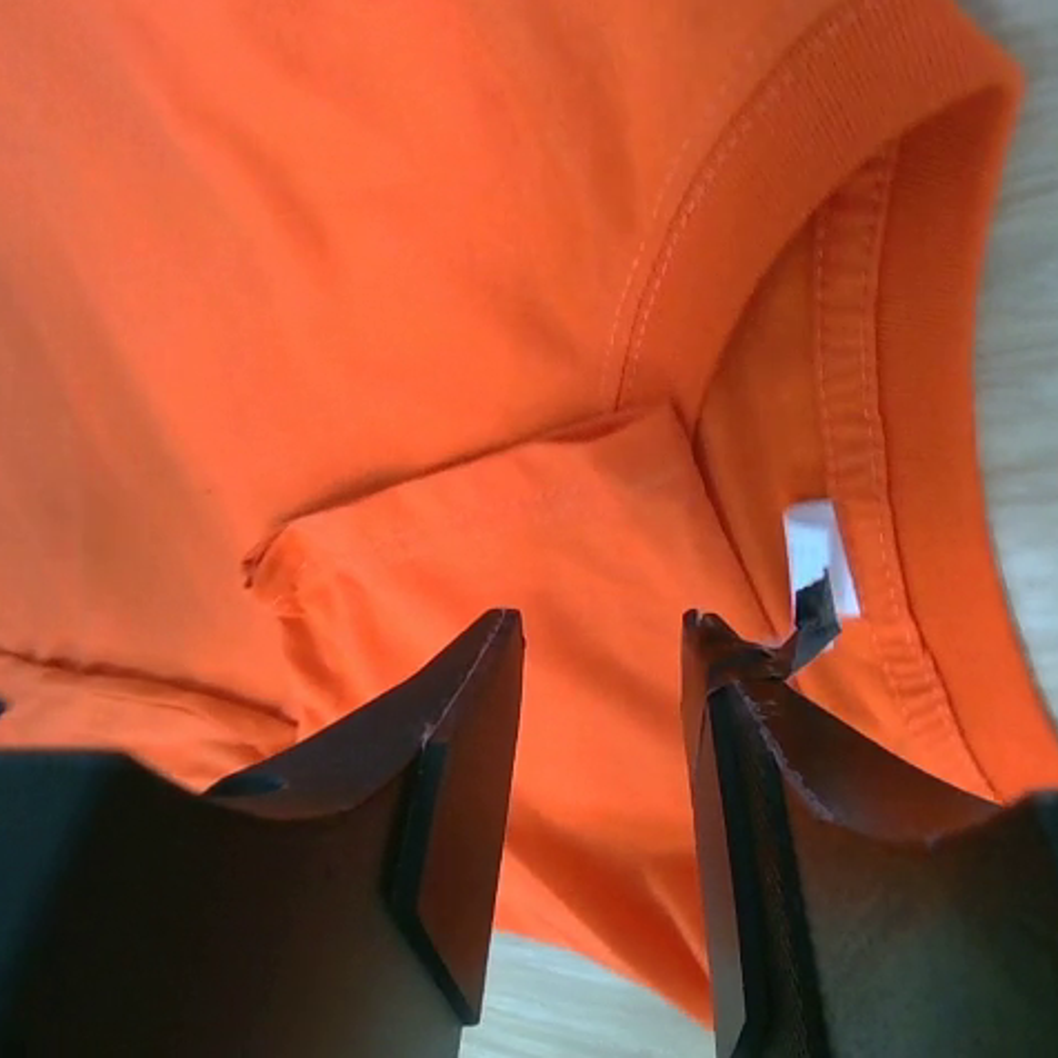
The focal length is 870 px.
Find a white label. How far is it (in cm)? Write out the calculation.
Pixel: (812, 523)
Edge pixels: (791, 569), (844, 555)
Size in pixels = √((844 − 791)² + (569 − 555)²) = 55 px
Physical size ≈ 1.1 cm
Distance = focal length × physical size / size in pixels = 870 × 1.1 / 55 = 17.4 cm
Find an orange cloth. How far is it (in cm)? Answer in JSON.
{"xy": [436, 307], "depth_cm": 19.2}
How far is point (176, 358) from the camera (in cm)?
24.1
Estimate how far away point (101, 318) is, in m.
0.249
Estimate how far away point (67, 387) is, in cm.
27.1
